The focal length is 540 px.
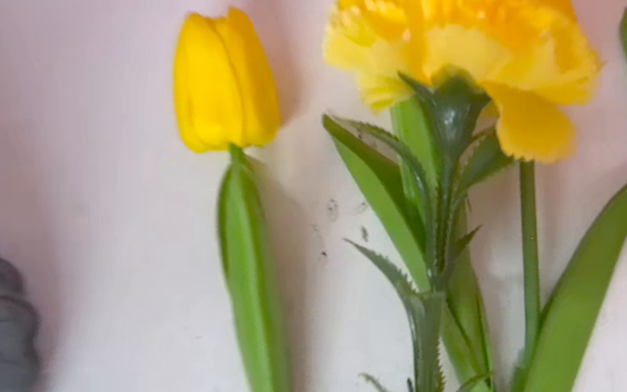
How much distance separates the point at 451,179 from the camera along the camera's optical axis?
0.501ft

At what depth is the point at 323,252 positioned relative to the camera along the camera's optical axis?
0.660 feet

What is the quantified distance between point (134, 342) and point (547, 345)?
15.3 centimetres

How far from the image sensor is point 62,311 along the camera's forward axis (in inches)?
9.18

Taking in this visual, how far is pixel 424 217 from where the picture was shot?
161 mm

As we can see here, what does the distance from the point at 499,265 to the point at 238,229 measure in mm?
87

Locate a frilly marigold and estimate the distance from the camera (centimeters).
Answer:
(460, 28), 12.3 centimeters

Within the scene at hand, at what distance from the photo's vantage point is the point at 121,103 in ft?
0.79

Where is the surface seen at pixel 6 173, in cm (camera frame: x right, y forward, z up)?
(-12.1, 25.3, 0.7)

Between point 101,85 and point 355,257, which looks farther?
point 101,85

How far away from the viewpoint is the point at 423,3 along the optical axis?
0.13 m

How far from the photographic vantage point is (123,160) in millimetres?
236

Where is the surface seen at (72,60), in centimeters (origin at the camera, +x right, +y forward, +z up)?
(-9.5, 25.2, 5.0)

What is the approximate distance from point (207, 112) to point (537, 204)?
115 millimetres

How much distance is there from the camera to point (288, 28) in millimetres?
221

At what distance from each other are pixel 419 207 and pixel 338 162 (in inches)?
1.54
